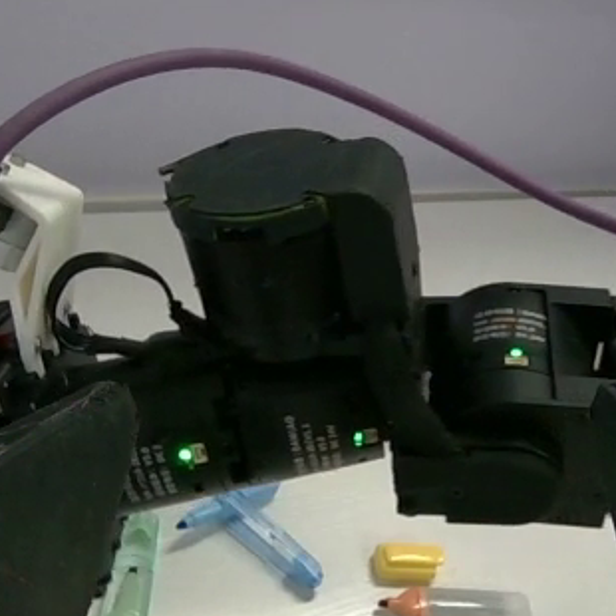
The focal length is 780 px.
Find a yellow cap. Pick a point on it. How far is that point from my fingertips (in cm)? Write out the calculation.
Where the fingertips would meet: at (360, 396), depth ~ 14.9 cm
Yellow cap: at (400, 563), depth ~ 50.8 cm
Ahead = object depth - fingertip depth = 50.8 - 14.9 = 35.9 cm
Right of the fingertips ~ 1.2 cm
Down from the fingertips ~ 14.8 cm
Distance = sqrt(ahead**2 + right**2 + down**2) = sqrt(35.9**2 + 1.2**2 + 14.8**2) = 38.8 cm
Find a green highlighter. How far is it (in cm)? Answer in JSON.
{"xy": [128, 603], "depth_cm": 44.9}
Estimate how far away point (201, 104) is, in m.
0.73
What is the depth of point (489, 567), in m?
0.54
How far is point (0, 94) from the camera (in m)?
0.65
